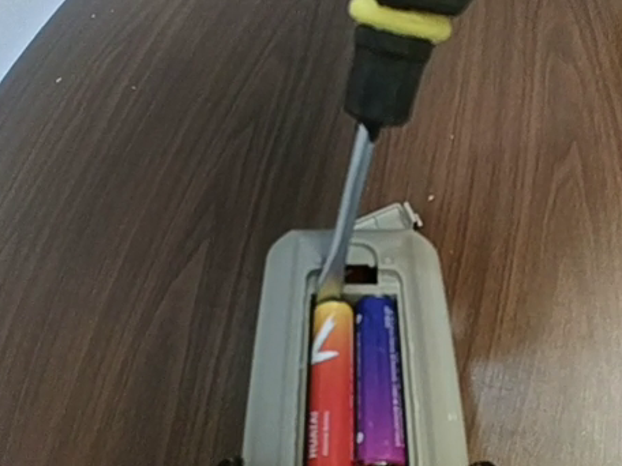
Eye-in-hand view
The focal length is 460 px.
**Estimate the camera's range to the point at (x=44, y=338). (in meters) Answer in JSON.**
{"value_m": 0.256}

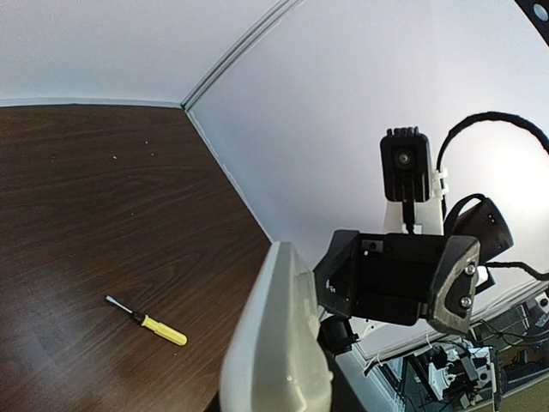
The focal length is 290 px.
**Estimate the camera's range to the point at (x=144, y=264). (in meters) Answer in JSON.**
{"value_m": 0.460}

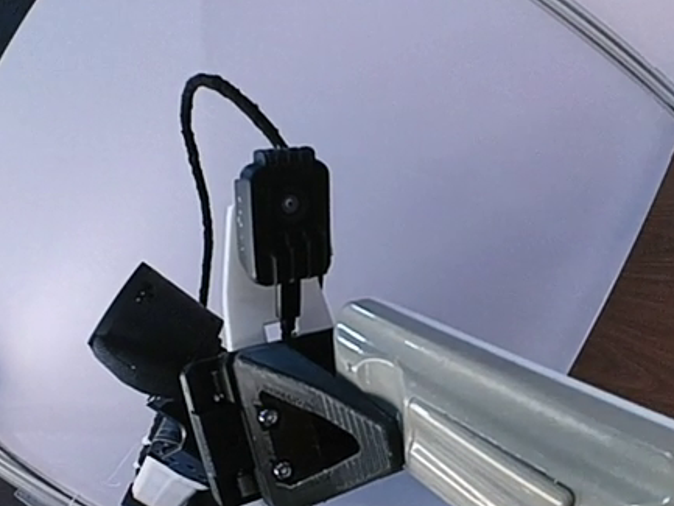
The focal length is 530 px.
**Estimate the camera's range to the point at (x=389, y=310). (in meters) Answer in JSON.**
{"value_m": 0.159}

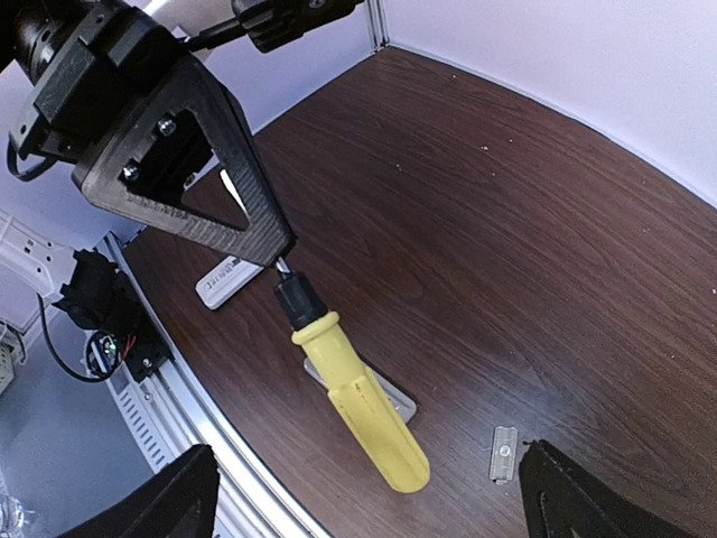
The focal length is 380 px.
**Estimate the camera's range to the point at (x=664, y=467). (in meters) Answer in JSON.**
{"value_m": 0.292}

